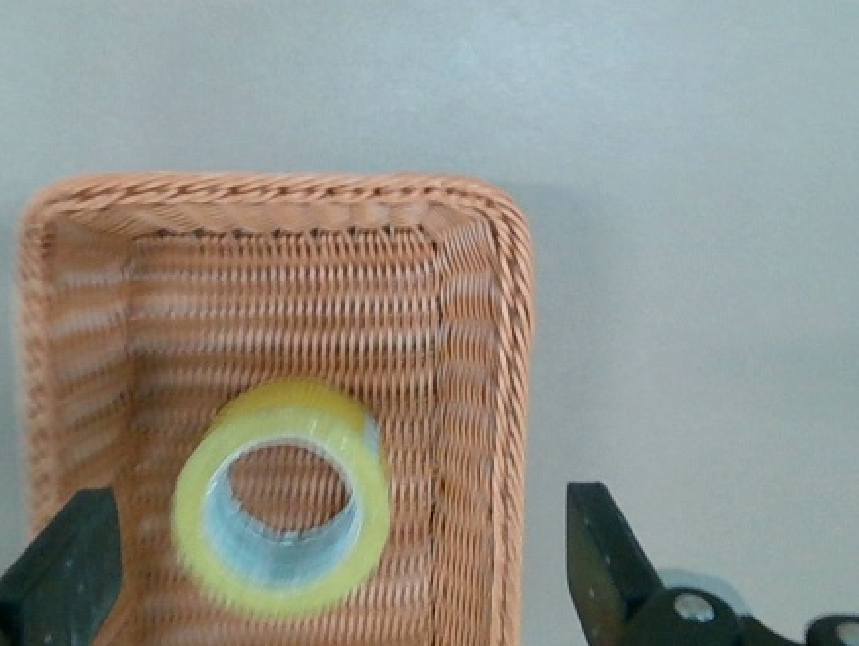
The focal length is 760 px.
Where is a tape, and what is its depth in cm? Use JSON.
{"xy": [252, 566], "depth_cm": 39.7}
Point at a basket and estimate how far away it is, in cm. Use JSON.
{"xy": [177, 291], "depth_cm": 41.6}
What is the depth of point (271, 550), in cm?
41.5
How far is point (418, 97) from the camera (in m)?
0.409
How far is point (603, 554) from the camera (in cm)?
12.1
